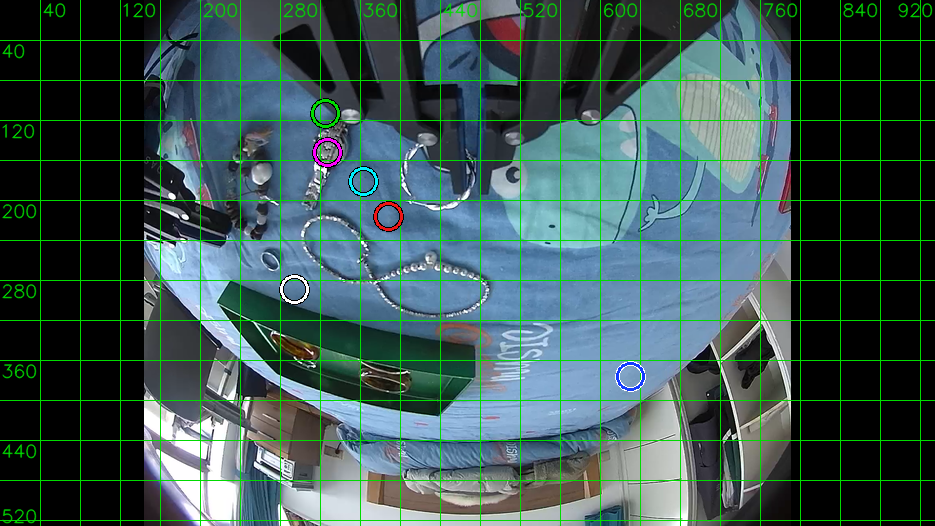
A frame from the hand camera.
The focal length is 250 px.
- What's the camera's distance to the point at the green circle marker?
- 10.5cm.
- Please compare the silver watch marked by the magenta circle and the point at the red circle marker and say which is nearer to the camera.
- The silver watch marked by the magenta circle.
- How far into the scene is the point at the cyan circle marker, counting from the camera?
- 13.2cm.
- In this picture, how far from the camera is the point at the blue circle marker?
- 38.3cm.
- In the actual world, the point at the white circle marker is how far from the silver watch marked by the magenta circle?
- 13.9cm.
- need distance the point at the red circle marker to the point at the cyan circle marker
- 2.7cm.
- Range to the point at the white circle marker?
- 18.5cm.
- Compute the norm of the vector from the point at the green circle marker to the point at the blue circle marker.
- 59.3cm.
